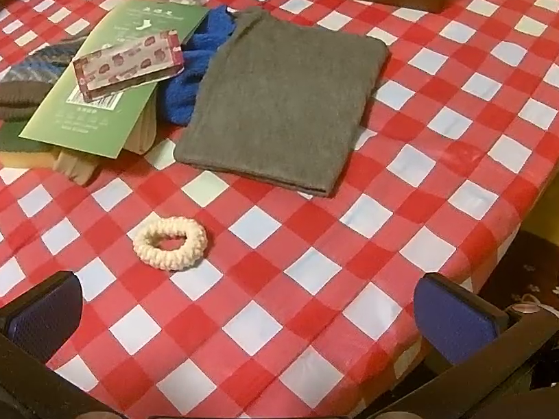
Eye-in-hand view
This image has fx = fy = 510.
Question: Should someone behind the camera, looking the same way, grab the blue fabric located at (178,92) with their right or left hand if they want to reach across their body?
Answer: Right.

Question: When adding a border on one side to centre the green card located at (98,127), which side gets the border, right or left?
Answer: Left.

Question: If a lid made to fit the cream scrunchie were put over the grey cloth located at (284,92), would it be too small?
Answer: Yes.

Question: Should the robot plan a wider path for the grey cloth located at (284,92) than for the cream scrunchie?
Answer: Yes.

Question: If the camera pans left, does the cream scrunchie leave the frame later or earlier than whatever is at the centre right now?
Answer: Later.

